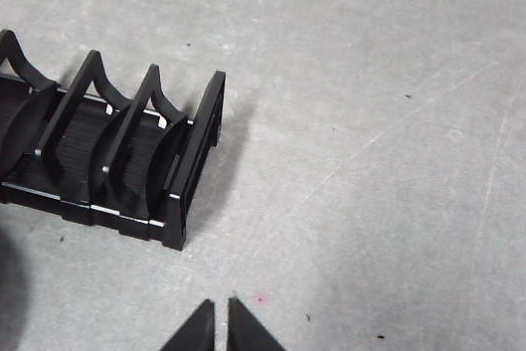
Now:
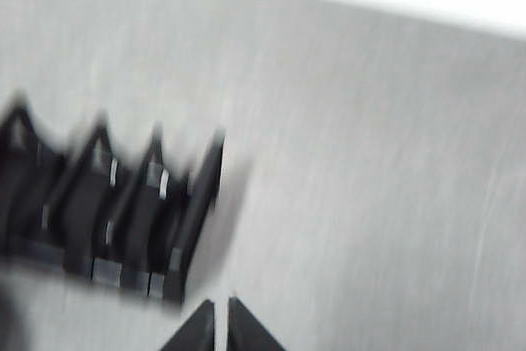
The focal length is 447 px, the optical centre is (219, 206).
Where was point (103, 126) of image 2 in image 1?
[98, 61]
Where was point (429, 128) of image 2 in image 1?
[441, 66]
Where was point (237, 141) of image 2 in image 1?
[238, 81]
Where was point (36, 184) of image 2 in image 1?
[28, 125]
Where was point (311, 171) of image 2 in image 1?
[316, 112]
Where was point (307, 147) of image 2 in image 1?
[313, 87]
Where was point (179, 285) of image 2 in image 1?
[179, 230]
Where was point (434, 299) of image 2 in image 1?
[438, 242]
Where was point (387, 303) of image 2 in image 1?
[390, 246]
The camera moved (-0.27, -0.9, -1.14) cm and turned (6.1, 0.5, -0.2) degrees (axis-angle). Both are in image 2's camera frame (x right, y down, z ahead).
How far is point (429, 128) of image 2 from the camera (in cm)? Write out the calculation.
In image 1: (441, 66)
Lens distortion: small
With the camera's turn undone = (441, 66) rotated by (-6.1, -0.5, 0.2) degrees = (431, 118)
Disparity in y = 118 − 128 = -10 px
Pixels from centre = 118 − 206 = -88 px
Depth = (focal length × move down − pixels from centre × move ahead) / disparity = (447 × (-0.9) − (-88) × (-1.14)) / (-10) = (-402.3 − 100.32) / (-10) = -502.62 / (-10) = 50.3 cm
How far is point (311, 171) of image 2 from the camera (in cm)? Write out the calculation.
In image 1: (316, 112)
Lens distortion: small
With the camera's turn undone = (316, 112) rotated by (-6.1, -0.5, 0.2) degrees = (311, 161)
Disparity in y = 161 − 171 = -10 px
Pixels from centre = 161 − 206 = -45 px
Depth = (focal length × move down − pixels from centre × move ahead) / disparity = (447 × (-0.9) − (-45) × (-1.14)) / (-10) = (-402.3 − 51.3) / (-10) = -453.6 / (-10) = 45.4 cm
